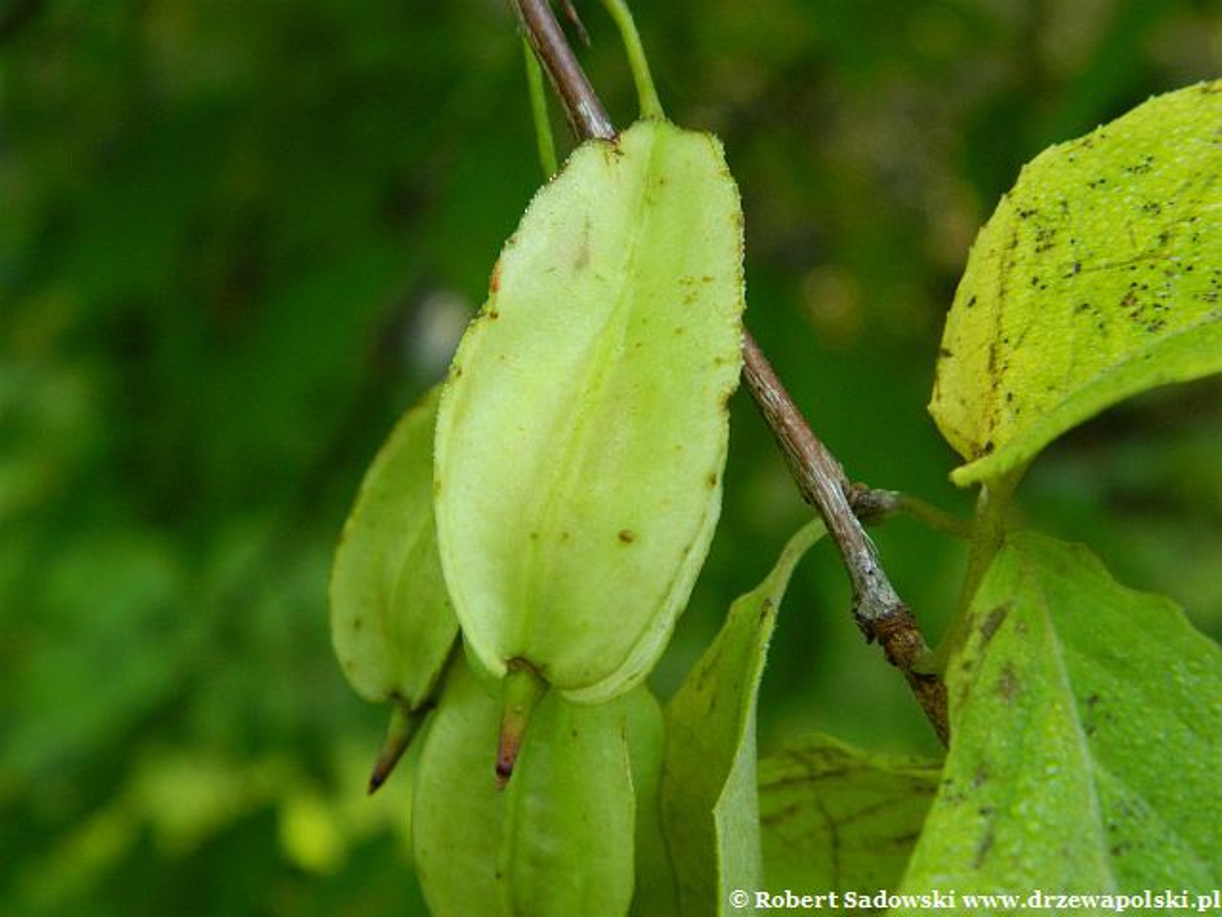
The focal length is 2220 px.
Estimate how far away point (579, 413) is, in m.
0.15
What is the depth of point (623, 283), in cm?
15.4
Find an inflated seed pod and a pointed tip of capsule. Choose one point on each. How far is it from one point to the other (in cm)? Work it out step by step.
Inflated seed pod: at (596, 413), depth ~ 15.0 cm
Pointed tip of capsule: at (516, 715), depth ~ 14.8 cm
Difference in the image plane ~ 2.1 cm
Depth difference = 15.0 - 14.8 = 0.2 cm
Distance = sqrt(difference in the image plane**2 + depth difference**2) = sqrt(2.1**2 + 0.2**2) = 2.1 cm
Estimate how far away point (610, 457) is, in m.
0.15
